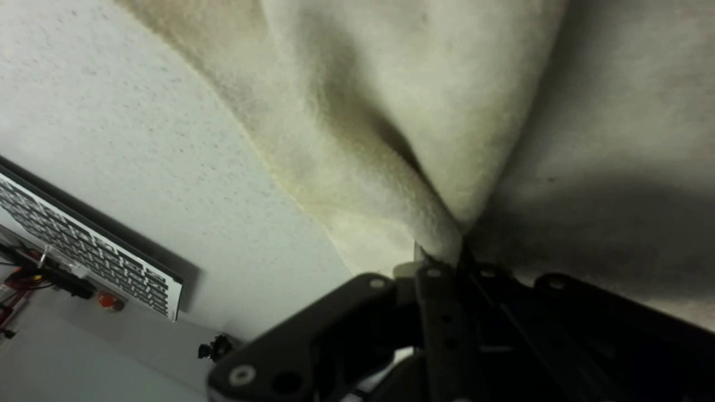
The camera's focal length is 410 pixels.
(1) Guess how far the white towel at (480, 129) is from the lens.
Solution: 11.4 cm
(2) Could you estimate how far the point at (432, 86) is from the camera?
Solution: 11.2 cm
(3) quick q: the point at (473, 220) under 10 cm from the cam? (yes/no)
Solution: no
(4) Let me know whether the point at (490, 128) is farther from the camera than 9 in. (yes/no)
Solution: no
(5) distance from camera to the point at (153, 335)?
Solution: 98.4 cm
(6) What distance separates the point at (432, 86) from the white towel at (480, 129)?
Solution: 1.8 cm
